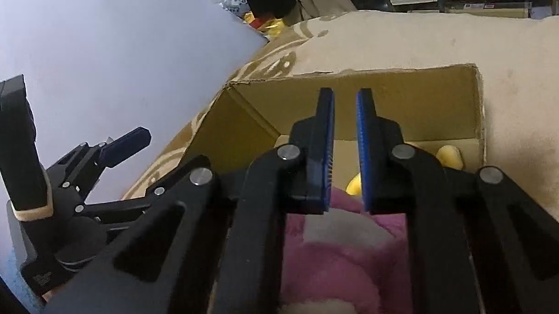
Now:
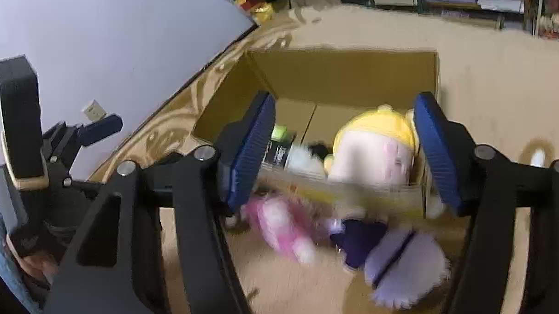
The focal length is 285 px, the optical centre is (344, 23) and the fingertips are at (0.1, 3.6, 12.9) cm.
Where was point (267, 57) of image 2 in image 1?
[257, 89]
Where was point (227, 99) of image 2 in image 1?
[211, 142]
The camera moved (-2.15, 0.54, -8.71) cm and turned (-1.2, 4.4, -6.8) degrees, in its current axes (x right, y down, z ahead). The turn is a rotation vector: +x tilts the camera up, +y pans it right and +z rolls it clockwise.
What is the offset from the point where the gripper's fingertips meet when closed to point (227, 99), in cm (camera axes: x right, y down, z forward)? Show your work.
Match in image 1: (211, 142)
Lens distortion: too large to triangulate
Estimated depth: about 32.1 cm
Right of the camera: about -14.4 cm
Down from the camera: about 9.3 cm
From the fingertips = (right, down, depth) - fingertips = (-14.4, 9.3, 32.1) - (0.1, 3.6, 12.9) = (-14.5, 5.7, 19.2) cm
Between the fingers? no
